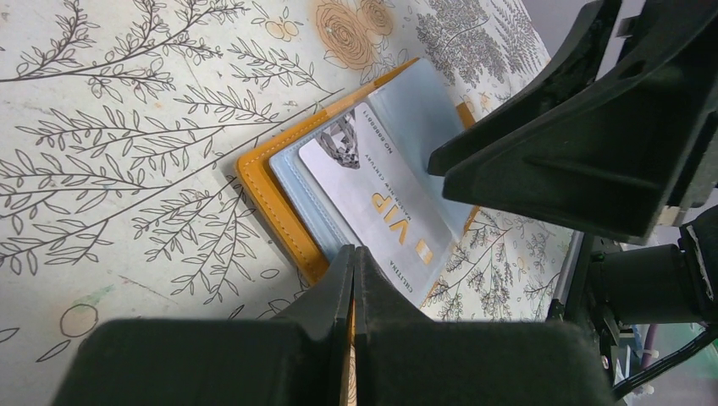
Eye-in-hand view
> How far away from the viewer does the card at (352, 160) sit? Tell me briefly.
Close to 16.2 centimetres.
> Tell me how long the card at (352, 160) is, end to end. Tell me briefly.
I'd say 8.9 centimetres.
